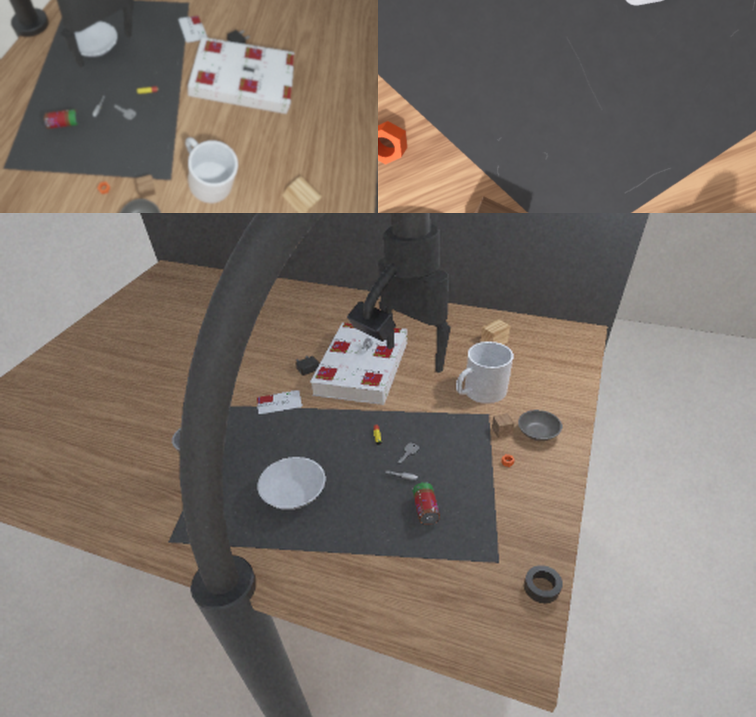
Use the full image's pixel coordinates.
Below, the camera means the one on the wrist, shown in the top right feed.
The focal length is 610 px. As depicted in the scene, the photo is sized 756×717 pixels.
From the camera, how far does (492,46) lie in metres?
0.32

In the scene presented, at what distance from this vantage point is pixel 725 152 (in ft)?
1.09

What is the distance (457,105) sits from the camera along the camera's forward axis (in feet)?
1.09

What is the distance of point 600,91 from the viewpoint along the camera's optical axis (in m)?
0.32

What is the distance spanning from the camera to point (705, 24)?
0.30m

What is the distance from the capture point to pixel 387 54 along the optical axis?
324 millimetres

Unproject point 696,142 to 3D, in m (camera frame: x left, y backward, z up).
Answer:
(-0.071, -0.330, -0.020)

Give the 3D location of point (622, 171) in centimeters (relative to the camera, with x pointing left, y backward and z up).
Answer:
(-3.1, -34.3, -3.7)

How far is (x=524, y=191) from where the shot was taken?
1.167 feet

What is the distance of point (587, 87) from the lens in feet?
1.05

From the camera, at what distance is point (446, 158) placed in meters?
0.35

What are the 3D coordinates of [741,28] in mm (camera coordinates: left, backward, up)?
(-87, -298, 39)
